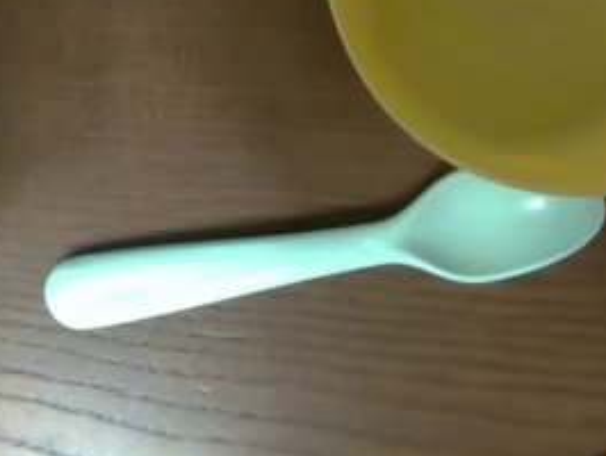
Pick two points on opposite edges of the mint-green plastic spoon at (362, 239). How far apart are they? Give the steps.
Physical span ≈ 16.1 cm
Endpoints: (48, 277), (605, 211)
Span in pixels = √((605 − 48)² + (277 − 211)²) = 561 px
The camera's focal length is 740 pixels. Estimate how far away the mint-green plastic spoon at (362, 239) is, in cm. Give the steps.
Distance from the camera = focal length × physical span / span in pixels = 740 × 16.1 / 561 = 21.2 cm
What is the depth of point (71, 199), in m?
0.227
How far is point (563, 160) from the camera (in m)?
0.186
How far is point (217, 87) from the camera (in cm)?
21.9
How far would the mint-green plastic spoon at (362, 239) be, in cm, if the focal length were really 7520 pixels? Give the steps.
Distance from the camera = focal length × physical span / span in pixels = 7520 × 16.1 / 561 = 215.8 cm
